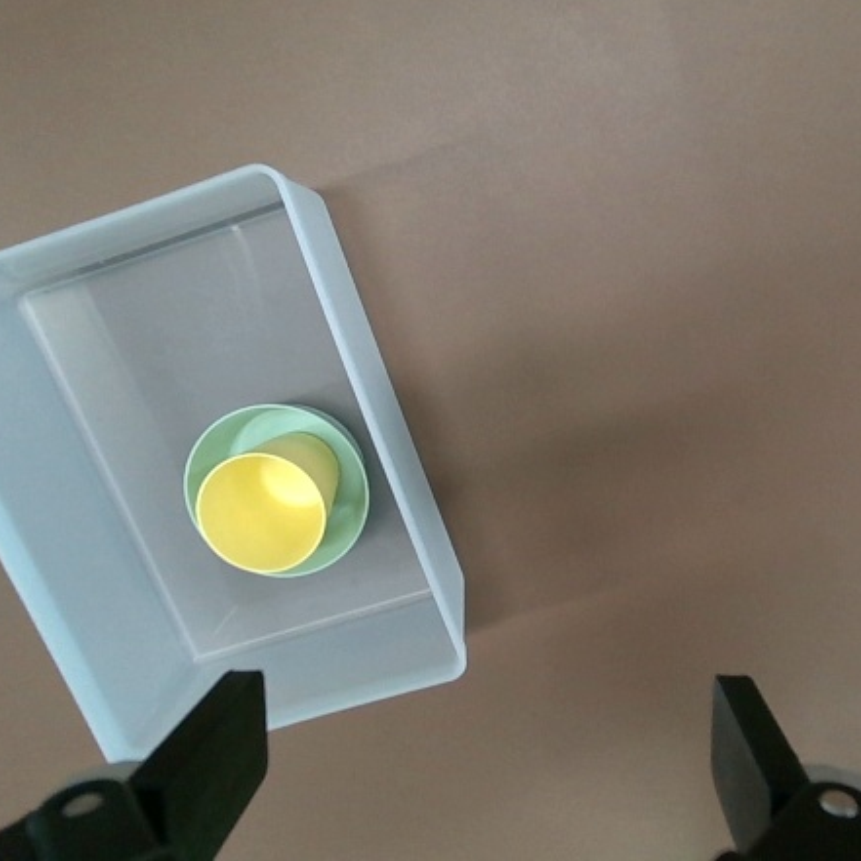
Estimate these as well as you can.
- How far is the cup @ (264, 512) from the bowl @ (354, 491)? No need to be exact.
- 71 mm
- Does the cup fit in 190 mm of space side to side? Yes or no?
- yes
